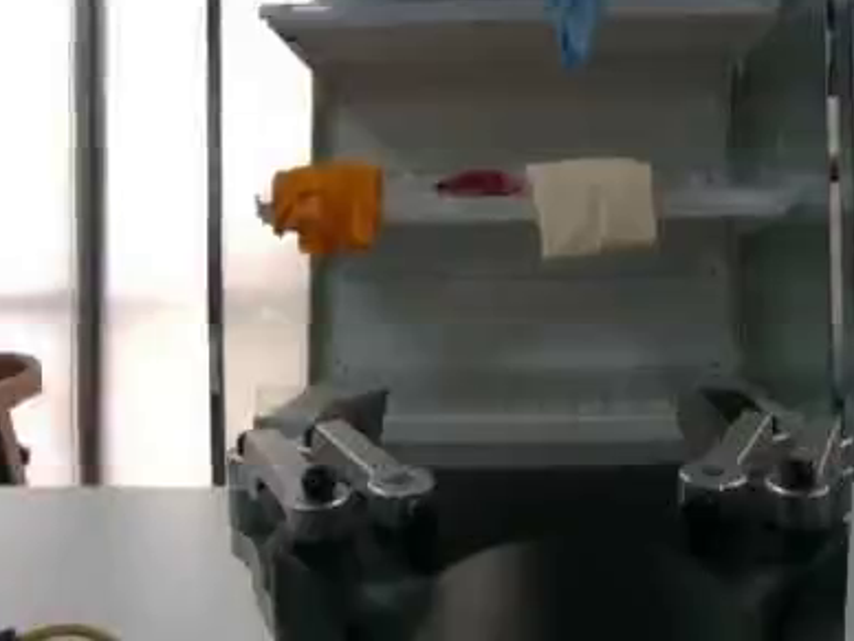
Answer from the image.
Query: Determine whether the cloth @ (593, 194) is narrower than 9.9 inches. Reply YES or NO.
Result: YES
